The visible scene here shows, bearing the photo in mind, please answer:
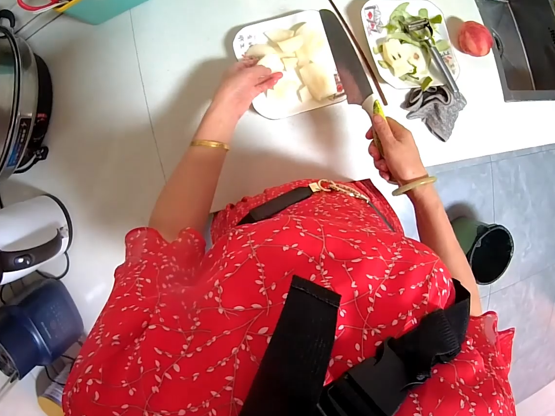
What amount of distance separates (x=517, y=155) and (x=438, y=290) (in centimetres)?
164.0

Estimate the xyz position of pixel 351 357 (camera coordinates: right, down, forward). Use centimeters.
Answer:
(4.4, 8.5, 15.3)

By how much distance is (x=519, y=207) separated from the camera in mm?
1348

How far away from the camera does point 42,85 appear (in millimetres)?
521

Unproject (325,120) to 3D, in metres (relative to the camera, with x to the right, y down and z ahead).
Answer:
(0.090, -0.163, 0.541)

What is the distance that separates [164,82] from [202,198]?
30.9cm

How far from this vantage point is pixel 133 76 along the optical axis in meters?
0.525

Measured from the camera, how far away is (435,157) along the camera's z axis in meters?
0.559

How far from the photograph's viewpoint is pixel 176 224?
350mm

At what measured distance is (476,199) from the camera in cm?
130.8

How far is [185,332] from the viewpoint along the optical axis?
168 mm

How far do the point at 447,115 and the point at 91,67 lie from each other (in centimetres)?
76.2

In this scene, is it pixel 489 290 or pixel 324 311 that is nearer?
pixel 324 311

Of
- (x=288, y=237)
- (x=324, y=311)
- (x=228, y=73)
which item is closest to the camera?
(x=324, y=311)

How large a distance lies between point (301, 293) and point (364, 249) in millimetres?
73

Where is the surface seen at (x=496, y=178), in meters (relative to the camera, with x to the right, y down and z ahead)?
(1.169, -0.165, 1.273)

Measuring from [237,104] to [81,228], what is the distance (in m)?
0.484

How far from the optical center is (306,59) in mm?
485

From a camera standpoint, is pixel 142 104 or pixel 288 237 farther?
pixel 142 104

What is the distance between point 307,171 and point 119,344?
458mm

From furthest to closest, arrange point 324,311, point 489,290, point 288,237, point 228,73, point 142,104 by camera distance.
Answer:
point 489,290, point 142,104, point 228,73, point 288,237, point 324,311

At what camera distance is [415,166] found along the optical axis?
0.353m

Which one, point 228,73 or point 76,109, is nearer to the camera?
point 228,73
